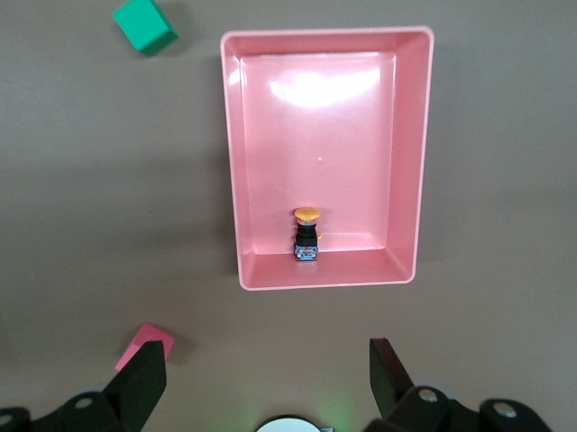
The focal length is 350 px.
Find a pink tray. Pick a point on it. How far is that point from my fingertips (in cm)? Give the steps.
Where the fingertips would meet: at (267, 344), depth ~ 16.4 cm
Pink tray: at (327, 105), depth ~ 50.0 cm
Ahead = object depth - fingertip depth = 50.0 - 16.4 = 33.6 cm
Right of the fingertips ~ 6.4 cm
Down from the fingertips ~ -22.0 cm
Straight-line distance = sqrt(ahead**2 + right**2 + down**2) = sqrt(33.6**2 + 6.4**2 + (-22.0)**2) = 40.7 cm
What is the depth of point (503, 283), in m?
0.598
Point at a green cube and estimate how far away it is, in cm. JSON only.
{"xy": [141, 18], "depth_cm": 41.7}
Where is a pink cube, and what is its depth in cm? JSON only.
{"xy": [149, 333], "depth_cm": 58.8}
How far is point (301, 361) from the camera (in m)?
0.635
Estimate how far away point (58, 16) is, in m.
0.458
